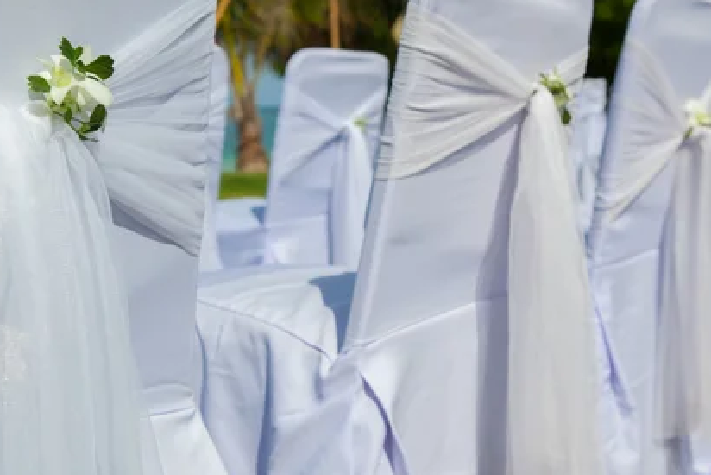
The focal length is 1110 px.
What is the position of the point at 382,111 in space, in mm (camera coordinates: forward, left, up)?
(3470, -84, 395)

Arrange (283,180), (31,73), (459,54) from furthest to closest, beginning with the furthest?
(283,180) > (459,54) > (31,73)

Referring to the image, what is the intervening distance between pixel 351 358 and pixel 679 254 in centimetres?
110

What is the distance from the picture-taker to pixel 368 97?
11.1 ft

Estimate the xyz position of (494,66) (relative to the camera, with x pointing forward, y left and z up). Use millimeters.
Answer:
(1697, -212, 261)

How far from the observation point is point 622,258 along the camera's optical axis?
233 centimetres

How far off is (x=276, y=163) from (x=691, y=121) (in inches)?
49.8

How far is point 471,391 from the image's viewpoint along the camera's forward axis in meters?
1.85

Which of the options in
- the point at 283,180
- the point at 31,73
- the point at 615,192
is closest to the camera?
the point at 31,73

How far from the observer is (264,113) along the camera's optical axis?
25.0 meters

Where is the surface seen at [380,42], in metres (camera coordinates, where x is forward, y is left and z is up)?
(18.36, -0.41, 3.24)

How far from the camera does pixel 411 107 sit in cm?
159

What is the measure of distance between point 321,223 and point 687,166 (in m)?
1.29

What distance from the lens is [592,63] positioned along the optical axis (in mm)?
14248

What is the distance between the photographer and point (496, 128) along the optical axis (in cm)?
176

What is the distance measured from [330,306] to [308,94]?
4.80 feet

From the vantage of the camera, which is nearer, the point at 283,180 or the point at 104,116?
the point at 104,116

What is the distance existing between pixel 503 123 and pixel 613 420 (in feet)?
2.44

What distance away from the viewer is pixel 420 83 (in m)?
1.58

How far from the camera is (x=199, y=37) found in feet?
4.24

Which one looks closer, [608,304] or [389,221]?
[389,221]

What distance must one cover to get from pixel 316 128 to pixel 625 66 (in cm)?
130
